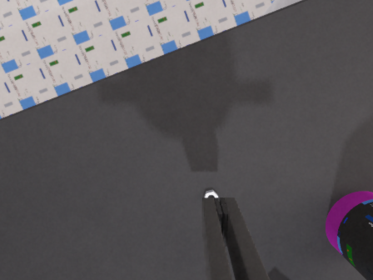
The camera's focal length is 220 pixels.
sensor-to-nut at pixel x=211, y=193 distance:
17.8 cm
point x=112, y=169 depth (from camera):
18.0 cm
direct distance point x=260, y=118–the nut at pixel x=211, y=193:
7.1 cm
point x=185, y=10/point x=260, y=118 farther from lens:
point x=185, y=10
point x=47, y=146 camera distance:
17.7 cm
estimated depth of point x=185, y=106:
17.1 cm
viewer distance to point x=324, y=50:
16.3 cm
